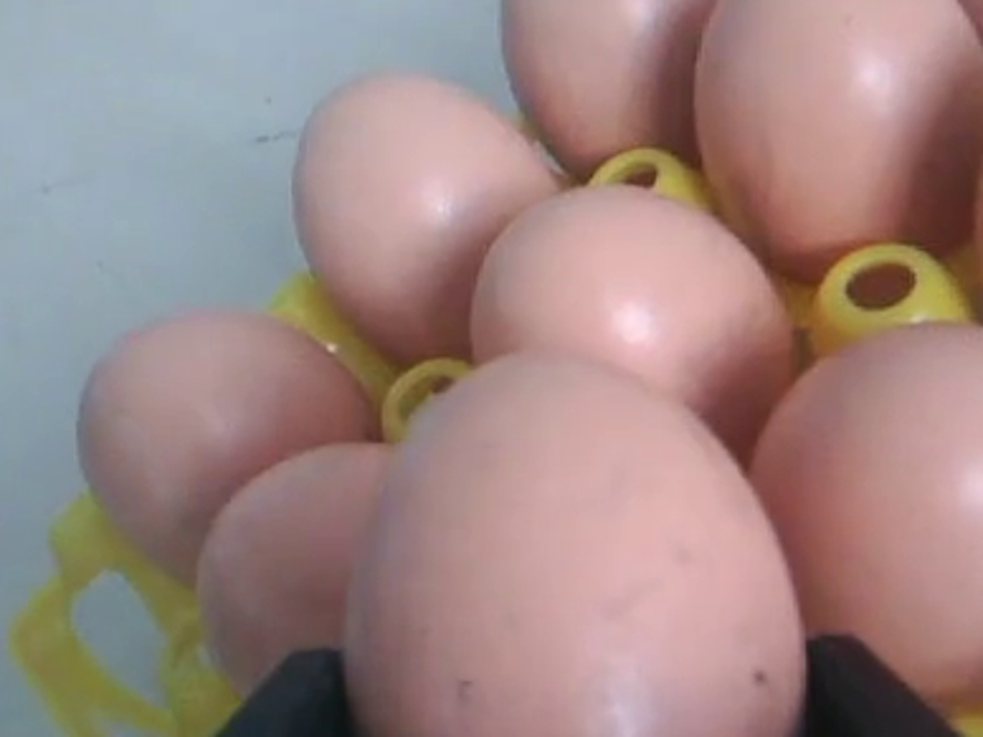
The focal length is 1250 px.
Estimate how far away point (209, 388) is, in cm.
17.7
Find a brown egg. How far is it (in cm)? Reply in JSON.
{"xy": [576, 680], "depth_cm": 9.4}
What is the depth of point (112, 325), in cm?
31.8
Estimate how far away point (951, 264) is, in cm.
17.5
